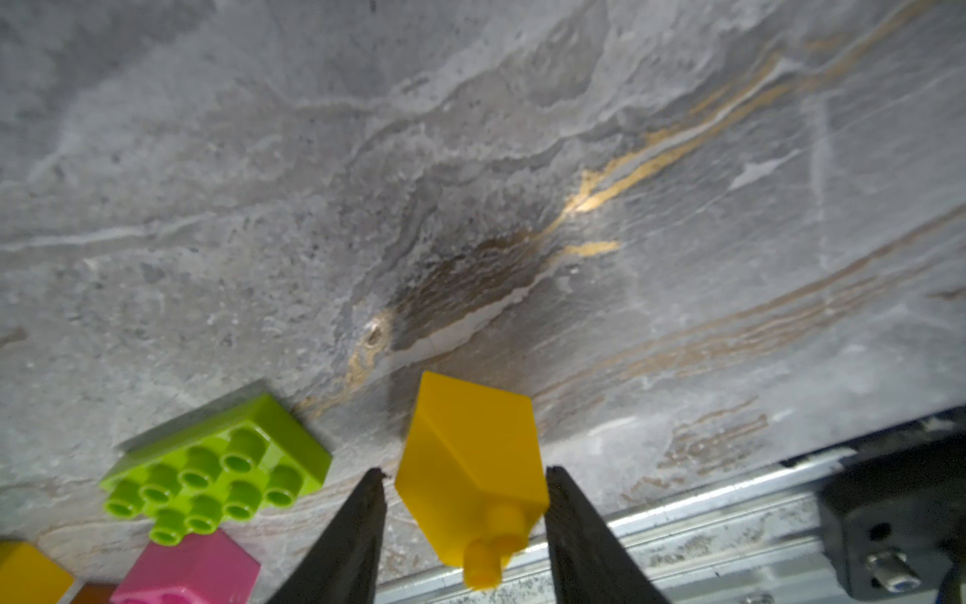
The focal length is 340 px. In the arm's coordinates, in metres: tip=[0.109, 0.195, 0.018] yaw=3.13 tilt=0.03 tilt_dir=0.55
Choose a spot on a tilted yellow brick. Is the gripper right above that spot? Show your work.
Tilted yellow brick: pixel (471, 460)
Going straight down, the gripper lands at: (470, 488)
Offset right in the image ≈ 0.001 m
Offset up in the image ≈ 0.024 m
Image right, in the arm's axes = (cos(yaw), sin(yaw)) = (cos(3.13), sin(3.13)) = (-1.000, 0.012)
Image up, in the arm's axes = (-sin(yaw), cos(yaw)) = (-0.012, -1.000)
Move = offset right × image right + offset up × image up = 0.001 × (-1.000, 0.012) + 0.024 × (-0.012, -1.000) = (-0.001, -0.024) m
New position = tip + move = (0.109, 0.195) + (-0.001, -0.024) = (0.108, 0.171) m
Length of the move = √((-0.001)² + (-0.024)²) = 0.024 m
Lined up (within 0.02 m)? 0.024 ≥ 0.02, so no
